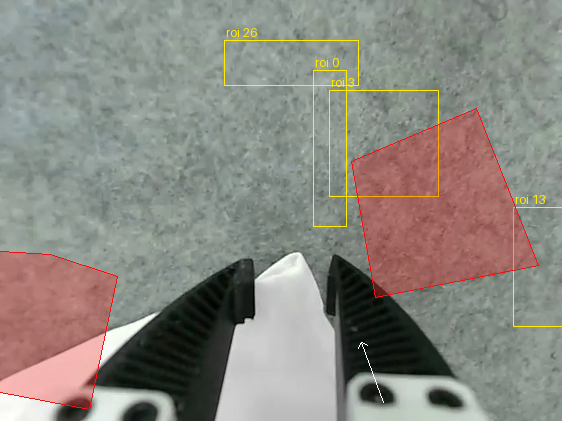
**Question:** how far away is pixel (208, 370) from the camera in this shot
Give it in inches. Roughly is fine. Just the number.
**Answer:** 4

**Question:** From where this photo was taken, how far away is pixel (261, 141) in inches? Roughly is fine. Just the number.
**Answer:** 5

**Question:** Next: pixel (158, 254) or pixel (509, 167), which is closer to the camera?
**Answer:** pixel (158, 254)

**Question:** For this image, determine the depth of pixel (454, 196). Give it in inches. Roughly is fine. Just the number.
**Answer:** 6

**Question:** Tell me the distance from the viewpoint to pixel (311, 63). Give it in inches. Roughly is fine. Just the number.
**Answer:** 5

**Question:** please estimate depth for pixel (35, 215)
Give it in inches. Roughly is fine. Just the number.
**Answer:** 5

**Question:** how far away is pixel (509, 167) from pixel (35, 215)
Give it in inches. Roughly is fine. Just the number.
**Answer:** 7

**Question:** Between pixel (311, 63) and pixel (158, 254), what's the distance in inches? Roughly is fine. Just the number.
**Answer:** 3

